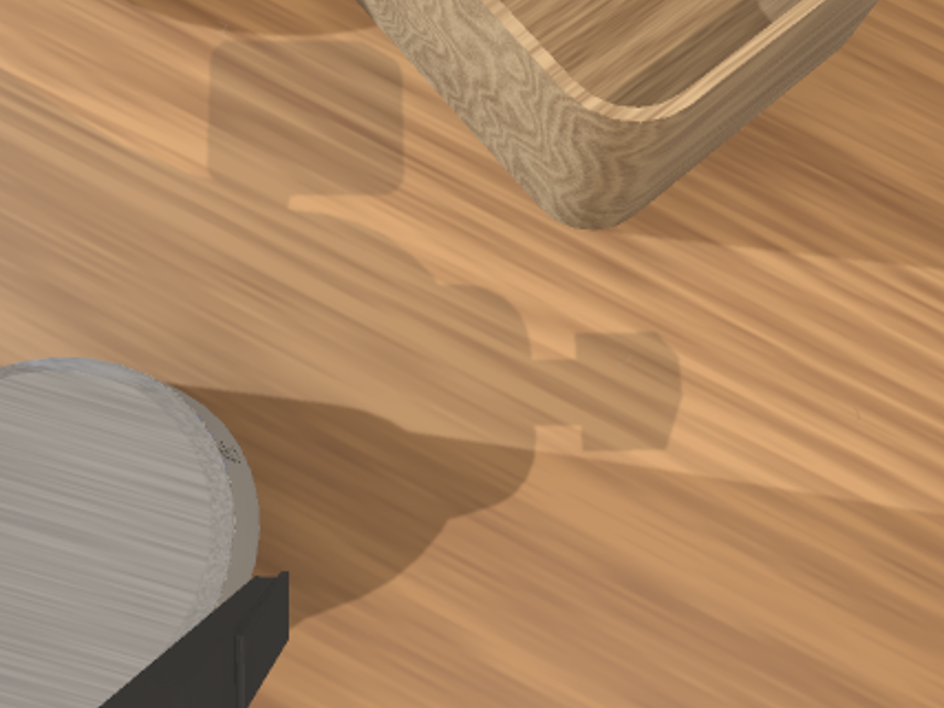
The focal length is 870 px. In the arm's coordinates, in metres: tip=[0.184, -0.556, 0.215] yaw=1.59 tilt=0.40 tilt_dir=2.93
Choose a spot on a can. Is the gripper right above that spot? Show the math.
Can: at (47, 550)
Spot straight below the gripper: (549, 566)
Offset right in the image ~ -0.114 m
Offset up in the image ~ 0.005 m
Image right, in the arm's axes = (cos(yaw), sin(yaw)) = (cos(1.59), sin(1.59)) = (-0.019, 1.000)
Image up, in the arm's axes = (-sin(yaw), cos(yaw)) = (-1.000, -0.019)
Move = offset right * image right + offset up * image up = -0.114 * (-0.019, 1.000) + 0.005 * (-1.000, -0.019) = (-0.003, -0.114) m
Goal = tip + move = (0.184, -0.556) + (-0.003, -0.114) = (0.181, -0.670) m
Length of the move = sqrt((-0.003)**2 + (-0.114)**2) = 0.114 m
Lined up (within 0.02 m)? 0.114 >= 0.02, so no
